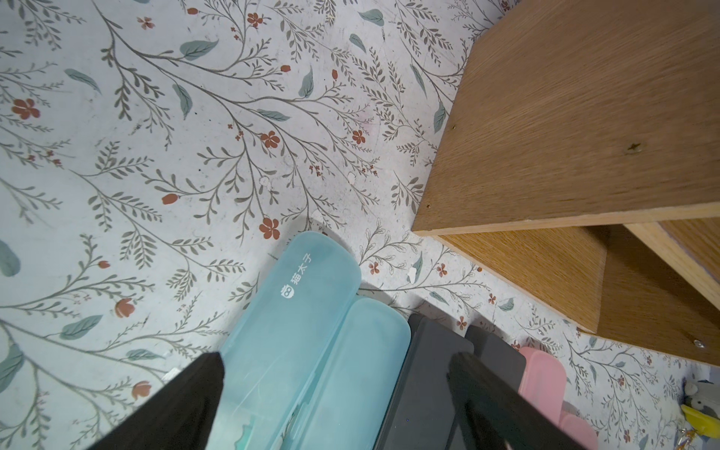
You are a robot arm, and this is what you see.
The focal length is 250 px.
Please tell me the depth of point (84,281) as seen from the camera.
~176 mm
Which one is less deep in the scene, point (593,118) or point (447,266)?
point (593,118)
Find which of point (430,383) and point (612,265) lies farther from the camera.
point (612,265)
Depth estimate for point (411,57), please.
~299 mm
